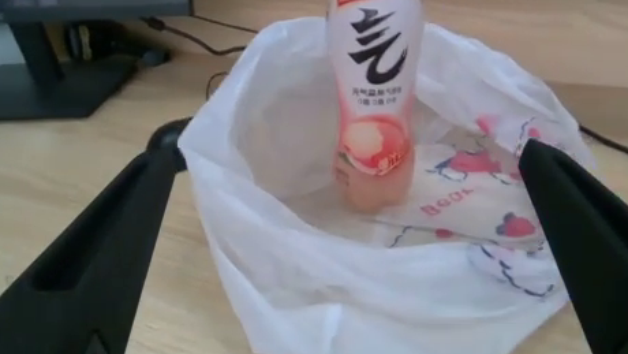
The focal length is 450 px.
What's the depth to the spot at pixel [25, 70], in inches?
26.9 in

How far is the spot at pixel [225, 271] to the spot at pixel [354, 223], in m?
0.128 m

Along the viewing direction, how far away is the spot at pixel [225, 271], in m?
0.259 m

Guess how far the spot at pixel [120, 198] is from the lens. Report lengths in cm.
9.8 cm

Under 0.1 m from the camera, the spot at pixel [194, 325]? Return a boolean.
False

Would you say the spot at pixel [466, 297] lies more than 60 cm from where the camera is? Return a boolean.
False

